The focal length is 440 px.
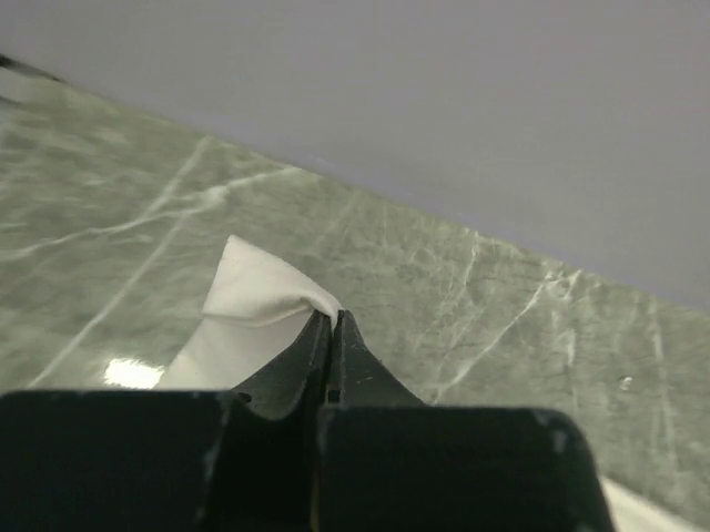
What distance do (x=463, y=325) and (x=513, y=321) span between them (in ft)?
0.153

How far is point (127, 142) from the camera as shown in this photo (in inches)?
11.64

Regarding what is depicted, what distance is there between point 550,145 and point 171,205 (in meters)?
0.247

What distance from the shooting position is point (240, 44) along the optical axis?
24.2 centimetres

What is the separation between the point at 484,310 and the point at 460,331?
29 mm

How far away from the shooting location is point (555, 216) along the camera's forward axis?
33.0cm

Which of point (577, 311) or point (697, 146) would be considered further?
point (577, 311)

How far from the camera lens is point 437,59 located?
0.723 feet

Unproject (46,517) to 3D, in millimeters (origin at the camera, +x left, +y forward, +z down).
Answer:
(20, 29, 16)

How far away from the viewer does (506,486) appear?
0.030 meters

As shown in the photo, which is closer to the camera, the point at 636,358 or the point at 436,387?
the point at 436,387

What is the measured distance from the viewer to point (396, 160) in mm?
309

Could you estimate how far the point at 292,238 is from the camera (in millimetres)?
313

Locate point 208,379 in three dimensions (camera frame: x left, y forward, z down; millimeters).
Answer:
(89, 266, 68)

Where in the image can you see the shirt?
(261, 299)

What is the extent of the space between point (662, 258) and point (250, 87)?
0.345 meters

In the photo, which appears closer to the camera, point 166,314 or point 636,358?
point 166,314

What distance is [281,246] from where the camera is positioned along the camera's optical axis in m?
0.310
